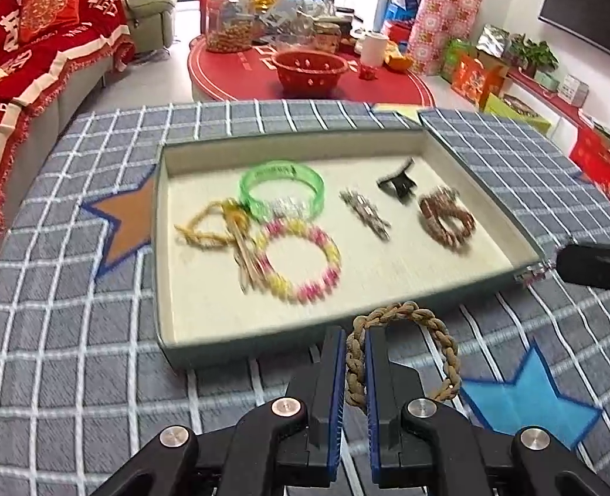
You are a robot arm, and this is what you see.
farther from camera: the point at (x=454, y=314) than the point at (x=561, y=157)?
Answer:
No
farther from camera: the point at (x=312, y=76) than the point at (x=417, y=114)?
Answer:
Yes
farther from camera: the point at (x=576, y=248) than the point at (x=117, y=111)?
Answer:
No
What's the distance from my viewpoint to the point at (x=578, y=445)?
Answer:
Approximately 7 inches.
Roughly how far is the point at (x=561, y=157) from the point at (x=576, y=248) in the actual scene?
Answer:
Looks like 19 inches.
In the actual world, the point at (x=454, y=314) is how far from the point at (x=417, y=114)?
Answer:
Somewhere around 14 inches.
